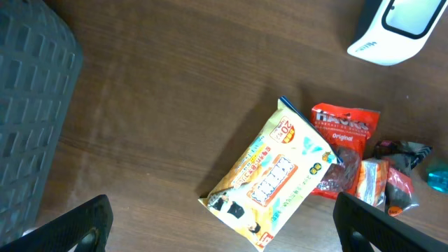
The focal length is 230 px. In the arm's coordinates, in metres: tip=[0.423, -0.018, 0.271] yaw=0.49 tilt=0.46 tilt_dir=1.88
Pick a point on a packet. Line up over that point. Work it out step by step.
Packet: at (277, 171)
Spot straight below the gripper: (208, 145)
Gap right in the image ≈ 0.104 m
Gap up in the image ≈ -0.036 m
Image right, in the arm's axes = (cos(yaw), sin(yaw)) = (cos(0.49), sin(0.49)) = (0.882, 0.471)
Image up, in the arm's axes = (-sin(yaw), cos(yaw)) = (-0.471, 0.882)
Move = gap right × image right + gap up × image up = 0.104 × (0.882, 0.471) + (-0.036) × (-0.471, 0.882) = (0.109, 0.017) m
New position = tip + move = (0.423, -0.018) + (0.109, 0.017) = (0.532, -0.001) m
Distance to move = √(0.109² + 0.017²) = 0.110 m
Already lined up (within 0.02 m)? 0.110 ≥ 0.02, so no
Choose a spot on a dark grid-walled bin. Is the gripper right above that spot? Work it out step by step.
Dark grid-walled bin: at (40, 53)
Spot straight below the gripper: (208, 145)
Gap right in the image ≈ -0.181 m
Gap up in the image ≈ 0.108 m
Image right, in the arm's axes = (cos(yaw), sin(yaw)) = (cos(0.49), sin(0.49)) = (0.882, 0.471)
Image up, in the arm's axes = (-sin(yaw), cos(yaw)) = (-0.471, 0.882)
Move = gap right × image right + gap up × image up = -0.181 × (0.882, 0.471) + 0.108 × (-0.471, 0.882) = (-0.211, 0.010) m
New position = tip + move = (0.423, -0.018) + (-0.211, 0.010) = (0.212, -0.008) m
Distance to move = √((-0.211)² + 0.010²) = 0.211 m
Lined up (within 0.02 m)? 0.211 ≥ 0.02, so no
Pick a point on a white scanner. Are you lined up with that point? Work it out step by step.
White scanner: at (397, 21)
Spot straight below the gripper: (208, 145)
Gap right in the image ≈ 0.268 m
Gap up in the image ≈ 0.187 m
Image right, in the arm's axes = (cos(yaw), sin(yaw)) = (cos(0.49), sin(0.49)) = (0.882, 0.471)
Image up, in the arm's axes = (-sin(yaw), cos(yaw)) = (-0.471, 0.882)
Move = gap right × image right + gap up × image up = 0.268 × (0.882, 0.471) + 0.187 × (-0.471, 0.882) = (0.148, 0.291) m
New position = tip + move = (0.423, -0.018) + (0.148, 0.291) = (0.571, 0.273) m
Distance to move = √(0.148² + 0.291²) = 0.326 m
Lined up (within 0.02 m)? 0.326 ≥ 0.02, so no
